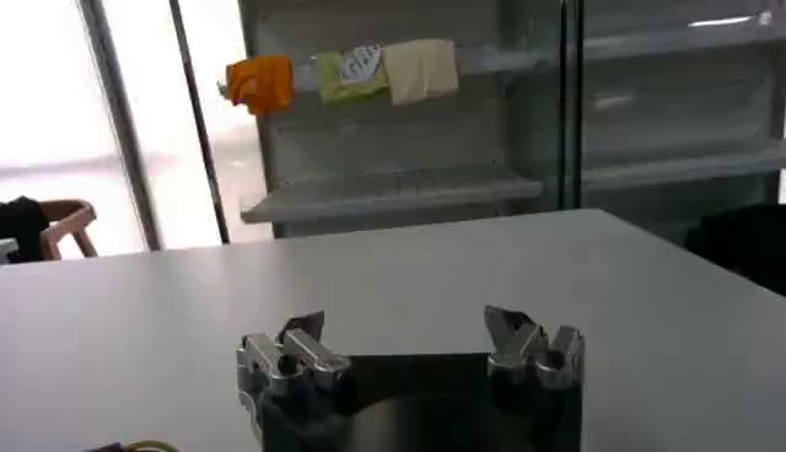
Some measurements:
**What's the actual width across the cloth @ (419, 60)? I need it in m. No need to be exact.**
Something like 0.18 meters.

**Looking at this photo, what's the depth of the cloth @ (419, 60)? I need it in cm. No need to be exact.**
The cloth @ (419, 60) sits about 110 centimeters away.

